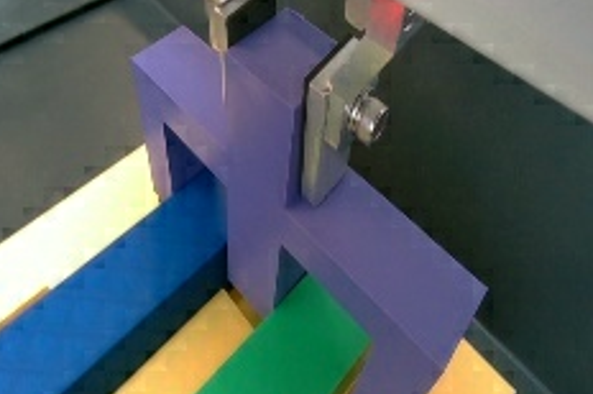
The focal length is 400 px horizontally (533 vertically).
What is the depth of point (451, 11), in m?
0.069
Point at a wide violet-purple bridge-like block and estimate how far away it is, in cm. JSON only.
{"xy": [417, 303], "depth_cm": 12.7}
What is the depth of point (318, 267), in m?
0.142
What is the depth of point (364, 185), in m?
0.148
